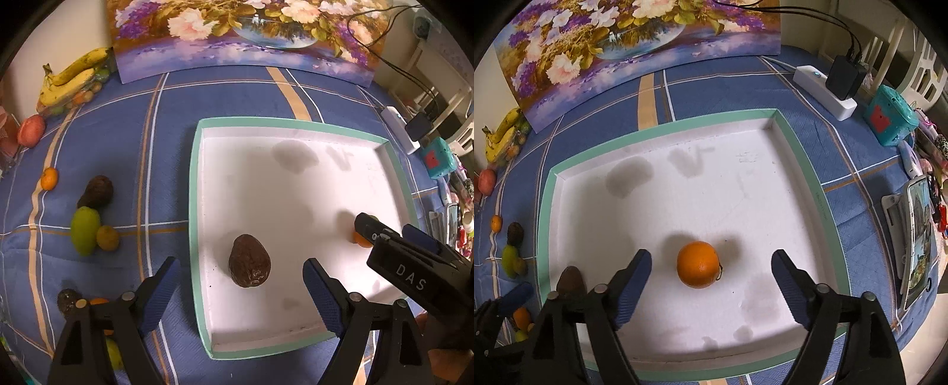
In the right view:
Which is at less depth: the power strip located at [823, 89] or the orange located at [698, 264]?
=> the orange
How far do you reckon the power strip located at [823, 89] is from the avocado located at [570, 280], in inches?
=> about 15.6 inches
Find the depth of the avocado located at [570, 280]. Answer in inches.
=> about 4.8 inches
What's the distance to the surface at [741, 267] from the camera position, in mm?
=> about 142 millimeters
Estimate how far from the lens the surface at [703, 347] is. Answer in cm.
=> about 11.8 centimeters
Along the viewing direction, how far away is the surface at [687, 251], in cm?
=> about 12.0 centimeters
